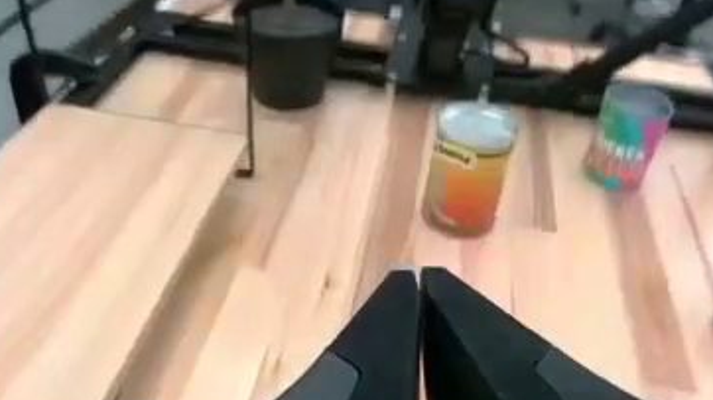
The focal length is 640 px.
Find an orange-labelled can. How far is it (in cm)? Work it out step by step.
Pixel: (471, 170)
Edge pixels: (448, 229), (484, 100)
Size in the image = sqrt((484 - 448)^2 + (229 - 100)^2) = 134 px
Real size ≈ 11.6 cm
Distance from the camera = focal length * real size / size in the image = 640 * 11.6 / 134 = 55.4 cm
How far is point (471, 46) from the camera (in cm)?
75.8
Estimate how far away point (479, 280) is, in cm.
52.7
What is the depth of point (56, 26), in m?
2.746
